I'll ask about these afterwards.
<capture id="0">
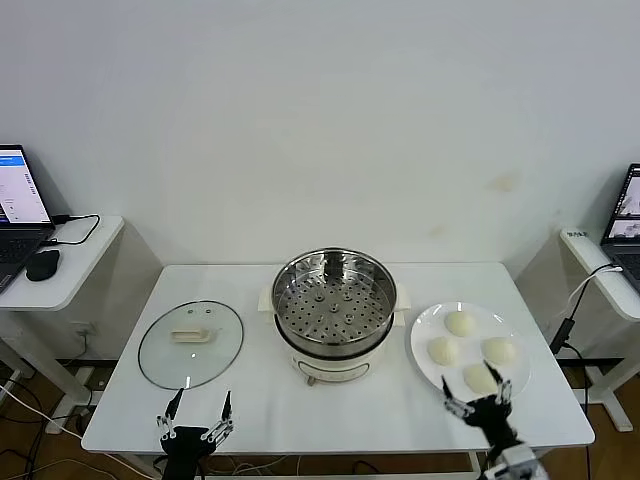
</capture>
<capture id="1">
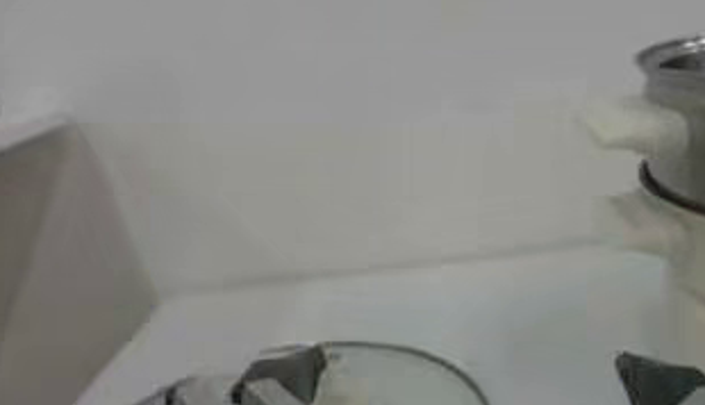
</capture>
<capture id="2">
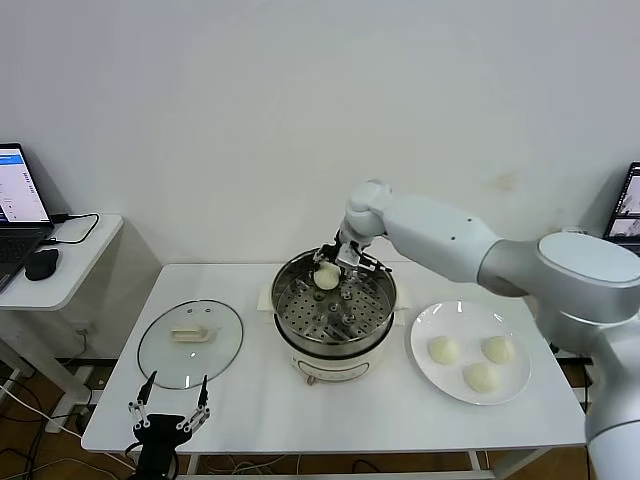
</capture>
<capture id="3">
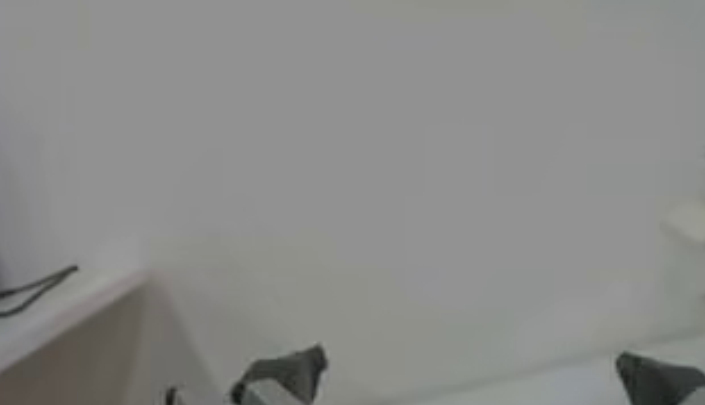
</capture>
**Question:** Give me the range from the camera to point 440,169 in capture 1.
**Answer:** 29.7 inches.

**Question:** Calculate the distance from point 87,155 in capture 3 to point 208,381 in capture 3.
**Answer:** 10.5 inches.

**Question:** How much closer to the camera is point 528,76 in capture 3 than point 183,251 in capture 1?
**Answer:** 4.4 inches.

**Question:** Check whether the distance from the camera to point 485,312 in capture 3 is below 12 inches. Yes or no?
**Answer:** No.

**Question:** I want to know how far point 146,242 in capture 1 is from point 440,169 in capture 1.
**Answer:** 12.7 inches.

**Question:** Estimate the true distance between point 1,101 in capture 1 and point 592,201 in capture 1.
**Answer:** 23.9 inches.

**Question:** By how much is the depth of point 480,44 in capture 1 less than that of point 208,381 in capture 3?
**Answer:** 4.5 inches.

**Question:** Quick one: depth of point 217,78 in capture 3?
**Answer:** 30.3 inches.

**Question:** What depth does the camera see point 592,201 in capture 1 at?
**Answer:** 29.2 inches.

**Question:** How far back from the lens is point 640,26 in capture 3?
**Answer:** 26.9 inches.

